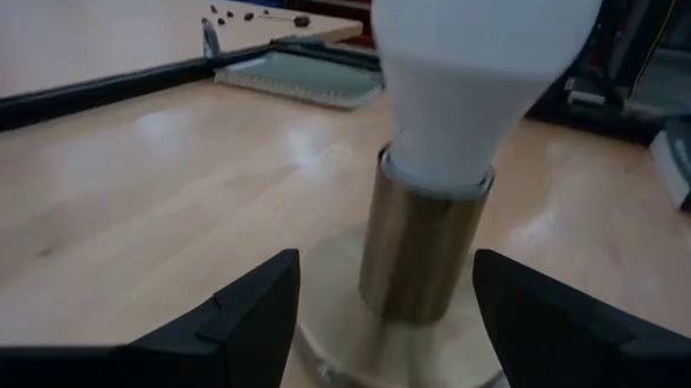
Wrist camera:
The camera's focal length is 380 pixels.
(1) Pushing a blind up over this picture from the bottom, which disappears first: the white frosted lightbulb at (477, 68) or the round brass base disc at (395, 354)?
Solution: The round brass base disc.
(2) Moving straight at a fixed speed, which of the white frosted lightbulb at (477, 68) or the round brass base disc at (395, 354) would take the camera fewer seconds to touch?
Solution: The white frosted lightbulb.
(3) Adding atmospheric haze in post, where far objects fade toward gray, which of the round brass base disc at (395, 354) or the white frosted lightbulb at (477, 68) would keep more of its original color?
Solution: The white frosted lightbulb.
